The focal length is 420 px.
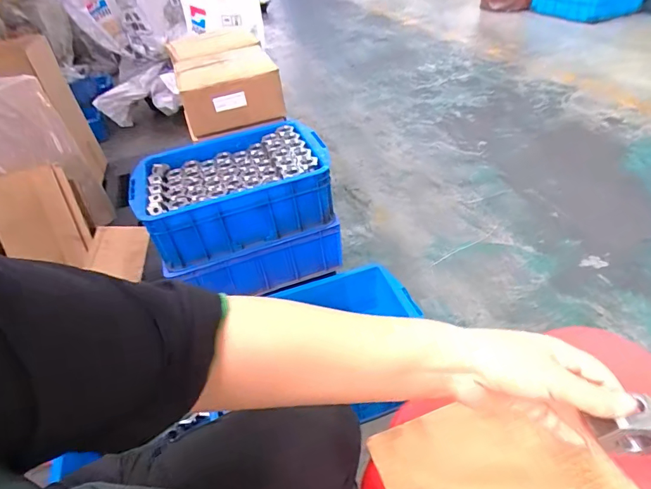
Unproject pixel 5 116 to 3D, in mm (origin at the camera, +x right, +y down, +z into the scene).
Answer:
(-827, -330, 1093)

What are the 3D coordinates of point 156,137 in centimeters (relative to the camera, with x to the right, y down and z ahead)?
(-101.0, -63.9, 253.2)

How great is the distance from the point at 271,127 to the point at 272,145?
0.088m

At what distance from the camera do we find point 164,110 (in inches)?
96.64

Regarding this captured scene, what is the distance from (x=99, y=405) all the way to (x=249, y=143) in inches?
36.85

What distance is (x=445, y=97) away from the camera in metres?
2.386

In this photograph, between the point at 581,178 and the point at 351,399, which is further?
the point at 581,178

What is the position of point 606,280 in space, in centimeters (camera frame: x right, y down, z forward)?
(77.7, 10.1, 116.8)

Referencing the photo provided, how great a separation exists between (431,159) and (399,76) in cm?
110.2

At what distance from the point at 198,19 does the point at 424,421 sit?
202.4cm

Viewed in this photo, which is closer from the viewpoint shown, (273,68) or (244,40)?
(273,68)

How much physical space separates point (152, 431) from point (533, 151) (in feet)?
5.993

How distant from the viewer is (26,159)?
1113 millimetres

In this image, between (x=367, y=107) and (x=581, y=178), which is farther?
(x=367, y=107)

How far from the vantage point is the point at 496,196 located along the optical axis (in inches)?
60.18

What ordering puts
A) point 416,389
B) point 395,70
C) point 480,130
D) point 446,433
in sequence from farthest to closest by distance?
1. point 395,70
2. point 480,130
3. point 446,433
4. point 416,389

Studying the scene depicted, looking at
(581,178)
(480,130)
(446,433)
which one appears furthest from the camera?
(480,130)

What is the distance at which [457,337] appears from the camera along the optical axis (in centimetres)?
30.6

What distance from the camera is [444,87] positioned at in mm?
2488

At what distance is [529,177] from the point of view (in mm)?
1600

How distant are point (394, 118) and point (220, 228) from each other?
150.4 centimetres

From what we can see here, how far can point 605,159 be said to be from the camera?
63.89 inches

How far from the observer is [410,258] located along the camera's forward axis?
1.337 metres
